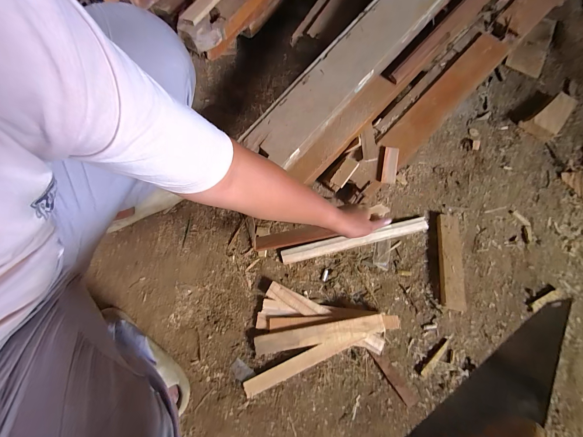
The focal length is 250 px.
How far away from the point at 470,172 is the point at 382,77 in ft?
1.29

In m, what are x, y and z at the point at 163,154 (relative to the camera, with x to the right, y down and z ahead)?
(-0.126, -0.062, 0.247)

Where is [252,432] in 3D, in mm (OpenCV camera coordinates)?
(-81, 451, 531)

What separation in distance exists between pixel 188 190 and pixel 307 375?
50.1 centimetres

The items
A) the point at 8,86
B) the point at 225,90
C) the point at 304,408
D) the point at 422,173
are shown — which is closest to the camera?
the point at 8,86

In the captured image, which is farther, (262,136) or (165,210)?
(165,210)

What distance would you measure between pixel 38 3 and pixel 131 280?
2.002 ft

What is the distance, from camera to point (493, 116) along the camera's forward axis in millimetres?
831

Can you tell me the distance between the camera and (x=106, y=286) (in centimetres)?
62.6

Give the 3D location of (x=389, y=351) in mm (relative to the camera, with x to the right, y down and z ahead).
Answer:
(229, 310, 586)

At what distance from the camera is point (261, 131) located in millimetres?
598

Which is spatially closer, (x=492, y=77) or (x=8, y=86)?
(x=8, y=86)

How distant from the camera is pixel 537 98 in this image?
85.1 cm

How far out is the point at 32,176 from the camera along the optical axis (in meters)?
0.21

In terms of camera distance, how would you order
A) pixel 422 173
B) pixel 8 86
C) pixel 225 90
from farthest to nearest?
pixel 225 90 → pixel 422 173 → pixel 8 86

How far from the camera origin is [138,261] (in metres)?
0.65

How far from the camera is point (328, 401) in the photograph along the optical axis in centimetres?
55.6

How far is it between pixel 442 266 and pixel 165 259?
2.349 feet

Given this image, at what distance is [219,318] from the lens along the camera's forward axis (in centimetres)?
61.0

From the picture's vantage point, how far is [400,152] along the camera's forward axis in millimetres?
701

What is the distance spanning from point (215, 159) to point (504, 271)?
30.60 inches

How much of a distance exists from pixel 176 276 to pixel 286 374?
35.2 centimetres

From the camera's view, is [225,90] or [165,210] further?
[225,90]
